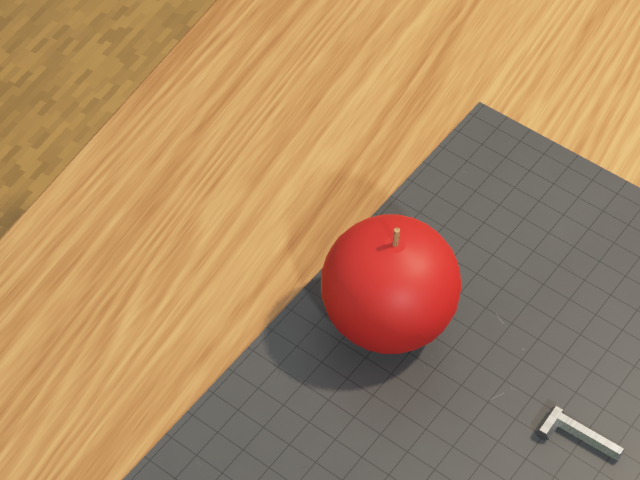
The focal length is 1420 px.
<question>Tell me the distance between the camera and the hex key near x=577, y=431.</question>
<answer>61.5 centimetres.</answer>
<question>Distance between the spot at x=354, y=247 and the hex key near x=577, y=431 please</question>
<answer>12.6 centimetres.</answer>
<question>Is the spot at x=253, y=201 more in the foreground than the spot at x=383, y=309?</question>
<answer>No.</answer>
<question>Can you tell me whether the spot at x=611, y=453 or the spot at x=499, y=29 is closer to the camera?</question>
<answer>The spot at x=611, y=453.</answer>
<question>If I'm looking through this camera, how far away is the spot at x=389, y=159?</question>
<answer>71.7 centimetres.</answer>
